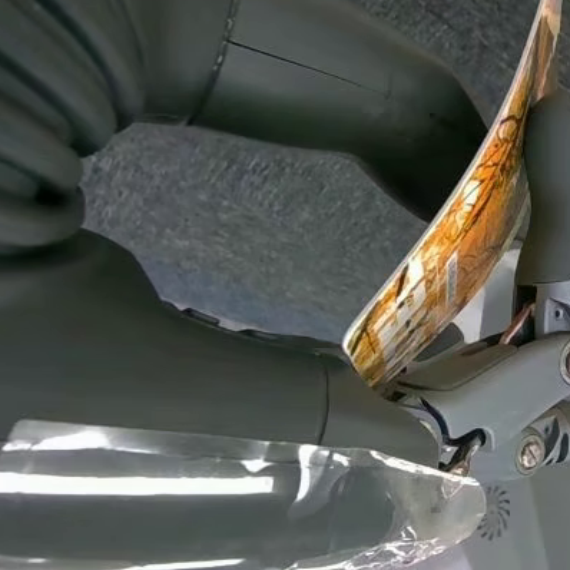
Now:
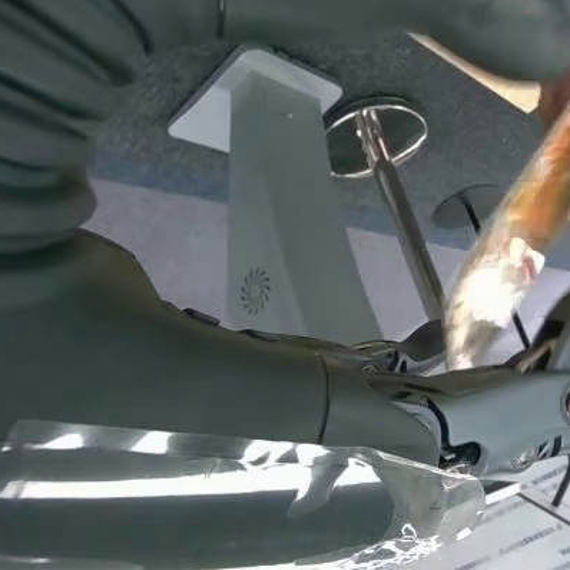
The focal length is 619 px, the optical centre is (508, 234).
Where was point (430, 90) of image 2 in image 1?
out of view
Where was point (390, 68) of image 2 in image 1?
out of view
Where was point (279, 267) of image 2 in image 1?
[524, 490]
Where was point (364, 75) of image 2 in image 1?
out of view
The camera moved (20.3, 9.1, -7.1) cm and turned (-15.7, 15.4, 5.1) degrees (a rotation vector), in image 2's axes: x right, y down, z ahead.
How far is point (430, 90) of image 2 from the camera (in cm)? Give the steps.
In image 1: out of view, so can't triangulate
Estimated depth ≈ 175.8 cm
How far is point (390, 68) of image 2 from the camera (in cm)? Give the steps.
In image 1: out of view, so can't triangulate
Estimated depth ≈ 161.4 cm
